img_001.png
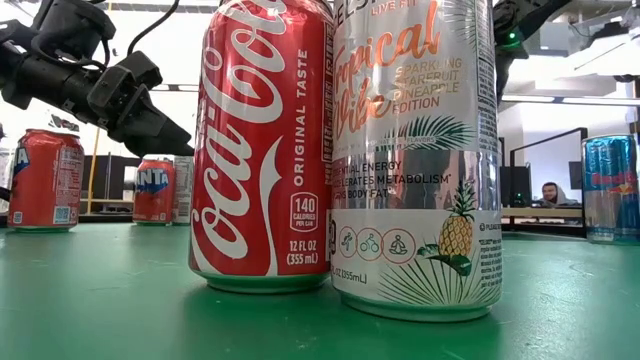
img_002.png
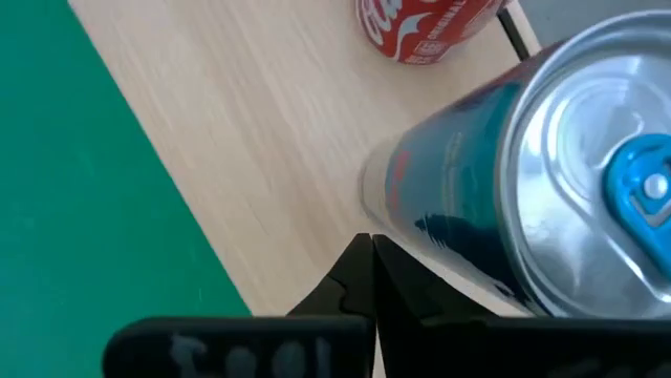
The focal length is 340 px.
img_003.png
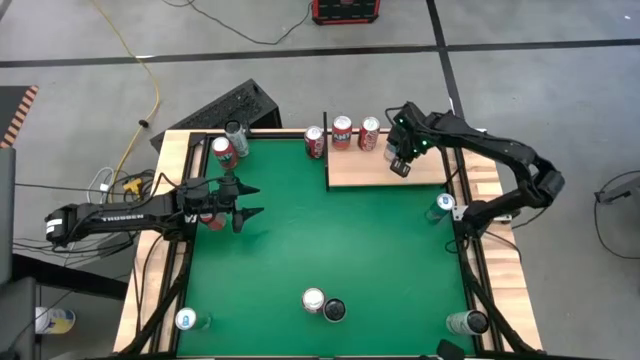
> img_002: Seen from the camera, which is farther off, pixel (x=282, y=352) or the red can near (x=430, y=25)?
red can near (x=430, y=25)
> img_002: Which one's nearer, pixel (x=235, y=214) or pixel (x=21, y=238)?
pixel (x=235, y=214)
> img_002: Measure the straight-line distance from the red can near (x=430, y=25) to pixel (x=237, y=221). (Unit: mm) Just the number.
128
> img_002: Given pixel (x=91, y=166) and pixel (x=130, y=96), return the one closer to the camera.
pixel (x=130, y=96)
